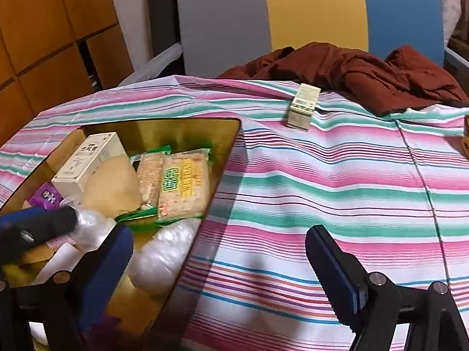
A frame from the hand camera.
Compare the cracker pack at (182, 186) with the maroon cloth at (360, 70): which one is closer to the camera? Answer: the cracker pack
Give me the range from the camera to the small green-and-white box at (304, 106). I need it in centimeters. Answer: 29 cm
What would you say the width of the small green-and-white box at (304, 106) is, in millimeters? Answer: 32 mm
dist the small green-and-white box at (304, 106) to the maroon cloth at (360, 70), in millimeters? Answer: 131 mm
